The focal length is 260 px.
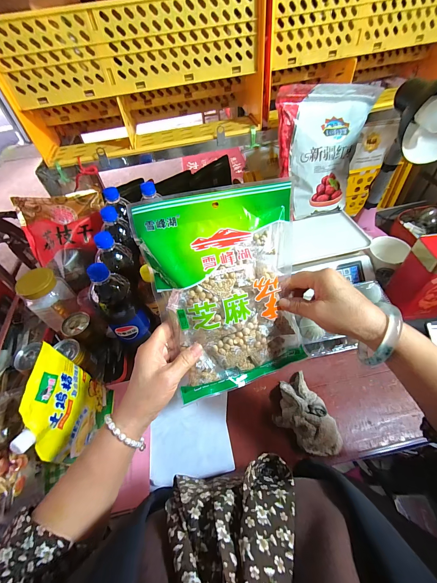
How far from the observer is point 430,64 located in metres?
0.576

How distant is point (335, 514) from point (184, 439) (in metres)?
0.319

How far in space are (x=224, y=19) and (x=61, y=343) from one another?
0.647 metres

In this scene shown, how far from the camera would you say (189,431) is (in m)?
0.458

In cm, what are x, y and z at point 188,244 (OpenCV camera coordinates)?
(-3.3, -5.2, 28.2)

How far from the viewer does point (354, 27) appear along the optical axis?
1.518 ft

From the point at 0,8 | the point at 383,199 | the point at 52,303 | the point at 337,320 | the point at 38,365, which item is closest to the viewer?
the point at 337,320

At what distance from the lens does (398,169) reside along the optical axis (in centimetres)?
69.5

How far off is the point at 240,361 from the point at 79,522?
219 millimetres

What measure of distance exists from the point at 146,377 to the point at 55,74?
536 millimetres

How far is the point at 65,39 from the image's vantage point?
0.413 meters

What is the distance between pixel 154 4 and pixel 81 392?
24.51 inches

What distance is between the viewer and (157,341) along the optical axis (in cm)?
29.6

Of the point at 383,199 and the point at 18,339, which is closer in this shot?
the point at 18,339

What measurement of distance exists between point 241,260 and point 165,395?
169 millimetres

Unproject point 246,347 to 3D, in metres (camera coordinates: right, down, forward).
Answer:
(0.034, 0.069, 0.314)

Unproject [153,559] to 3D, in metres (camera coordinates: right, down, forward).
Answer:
(-0.044, 0.181, 0.175)

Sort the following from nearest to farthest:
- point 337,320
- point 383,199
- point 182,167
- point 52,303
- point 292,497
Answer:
point 292,497
point 337,320
point 52,303
point 383,199
point 182,167

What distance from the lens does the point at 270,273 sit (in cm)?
30.7

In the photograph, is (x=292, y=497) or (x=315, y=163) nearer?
(x=292, y=497)

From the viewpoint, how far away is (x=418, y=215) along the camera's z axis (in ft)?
2.191

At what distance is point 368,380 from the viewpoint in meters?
0.480
